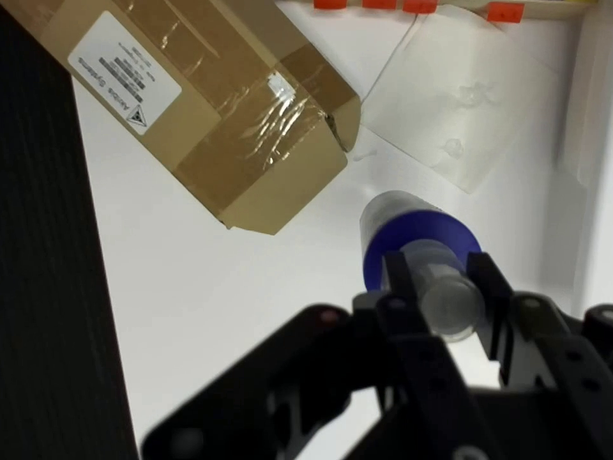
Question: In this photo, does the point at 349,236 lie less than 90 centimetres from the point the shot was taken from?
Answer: Yep

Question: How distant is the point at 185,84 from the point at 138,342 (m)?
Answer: Roughly 0.244 metres in a straight line.

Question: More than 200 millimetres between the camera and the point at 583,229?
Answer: Yep

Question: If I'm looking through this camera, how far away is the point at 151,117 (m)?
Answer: Estimated at 0.365 metres.

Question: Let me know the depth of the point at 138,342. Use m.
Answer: Maybe 0.454 metres.

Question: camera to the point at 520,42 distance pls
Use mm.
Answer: Around 372 millimetres.

